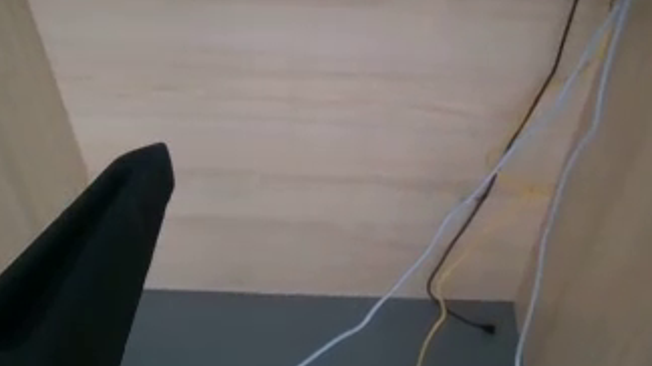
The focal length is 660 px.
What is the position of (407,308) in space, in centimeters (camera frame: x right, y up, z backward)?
(15.7, -24.2, -125.2)

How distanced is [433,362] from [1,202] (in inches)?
29.39

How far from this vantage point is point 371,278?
4.127 feet

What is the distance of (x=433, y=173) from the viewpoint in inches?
41.38

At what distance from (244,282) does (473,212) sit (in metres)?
0.469

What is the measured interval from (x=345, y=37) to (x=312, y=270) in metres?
0.513

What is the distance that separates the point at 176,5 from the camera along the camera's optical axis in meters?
0.875

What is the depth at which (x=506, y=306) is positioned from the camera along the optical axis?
1.253m

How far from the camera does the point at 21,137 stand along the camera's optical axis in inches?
34.97

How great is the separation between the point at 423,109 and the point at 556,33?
214mm

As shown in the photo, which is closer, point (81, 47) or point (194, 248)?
point (81, 47)

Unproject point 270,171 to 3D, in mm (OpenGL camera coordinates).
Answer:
(-87, 16, -1075)

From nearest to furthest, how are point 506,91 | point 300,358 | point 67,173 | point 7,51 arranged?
point 7,51
point 506,91
point 67,173
point 300,358

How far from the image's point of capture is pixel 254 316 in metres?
1.250

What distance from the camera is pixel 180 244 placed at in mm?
1222

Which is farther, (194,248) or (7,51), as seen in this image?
(194,248)

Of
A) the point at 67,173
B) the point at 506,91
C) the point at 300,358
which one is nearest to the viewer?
the point at 506,91

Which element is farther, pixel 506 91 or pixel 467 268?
pixel 467 268

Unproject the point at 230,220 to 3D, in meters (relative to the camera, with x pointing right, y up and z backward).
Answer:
(-0.163, -0.067, -1.167)

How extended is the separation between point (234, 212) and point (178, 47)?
13.03 inches

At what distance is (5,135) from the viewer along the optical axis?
0.852m

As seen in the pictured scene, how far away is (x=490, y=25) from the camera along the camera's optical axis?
85.5 centimetres

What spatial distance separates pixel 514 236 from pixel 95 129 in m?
0.708
